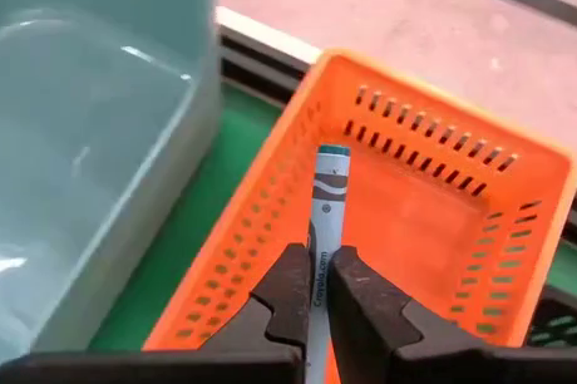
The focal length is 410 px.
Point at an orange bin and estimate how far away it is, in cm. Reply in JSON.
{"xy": [454, 229], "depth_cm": 20.3}
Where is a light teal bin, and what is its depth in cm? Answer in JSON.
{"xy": [42, 141], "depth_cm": 22.2}
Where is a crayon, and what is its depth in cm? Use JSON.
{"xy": [328, 215], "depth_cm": 10.0}
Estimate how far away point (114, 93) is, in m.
0.228
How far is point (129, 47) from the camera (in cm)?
23.4
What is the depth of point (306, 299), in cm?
7.6
